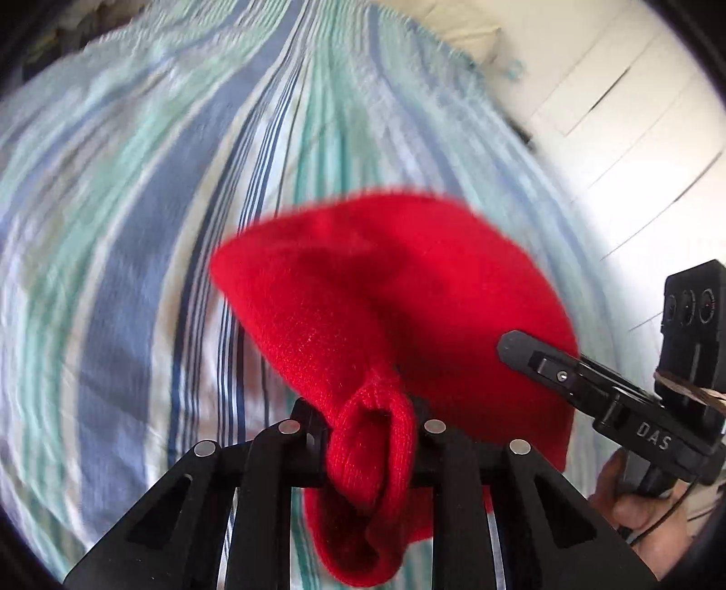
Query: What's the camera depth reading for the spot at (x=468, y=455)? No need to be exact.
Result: approx. 7 cm
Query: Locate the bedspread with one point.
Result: (x=136, y=227)
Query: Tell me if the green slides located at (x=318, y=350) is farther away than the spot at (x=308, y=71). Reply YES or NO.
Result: can't see any green slides
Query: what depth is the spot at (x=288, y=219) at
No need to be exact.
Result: approx. 18 cm
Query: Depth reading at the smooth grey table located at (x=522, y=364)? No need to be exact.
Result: smooth grey table not visible
